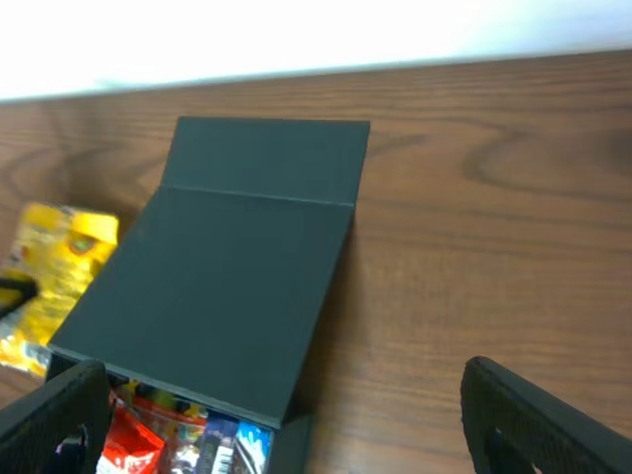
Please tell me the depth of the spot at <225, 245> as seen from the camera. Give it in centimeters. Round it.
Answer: ~35 cm
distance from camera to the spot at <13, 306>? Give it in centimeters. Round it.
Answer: ~36 cm
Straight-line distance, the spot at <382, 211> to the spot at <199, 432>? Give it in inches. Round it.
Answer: ~9 in
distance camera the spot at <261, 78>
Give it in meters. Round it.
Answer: ~0.42 m
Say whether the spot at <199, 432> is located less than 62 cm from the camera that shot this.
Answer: yes
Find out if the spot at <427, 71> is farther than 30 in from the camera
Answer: no
